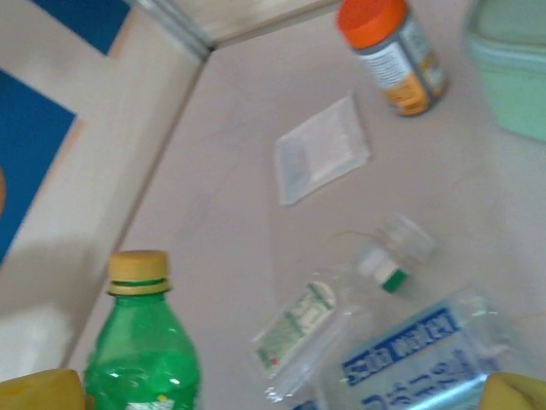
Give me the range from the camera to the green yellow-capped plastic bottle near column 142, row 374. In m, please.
The green yellow-capped plastic bottle near column 142, row 374 sits about 0.189 m away.

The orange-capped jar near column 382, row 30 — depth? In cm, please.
Depth: 29.2 cm.

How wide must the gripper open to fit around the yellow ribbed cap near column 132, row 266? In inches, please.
I'd say 1.1 in.

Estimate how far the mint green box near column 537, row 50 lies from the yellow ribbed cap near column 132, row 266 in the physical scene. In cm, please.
Estimated: 24.0 cm.

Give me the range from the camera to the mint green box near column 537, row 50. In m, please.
About 0.214 m from the camera.

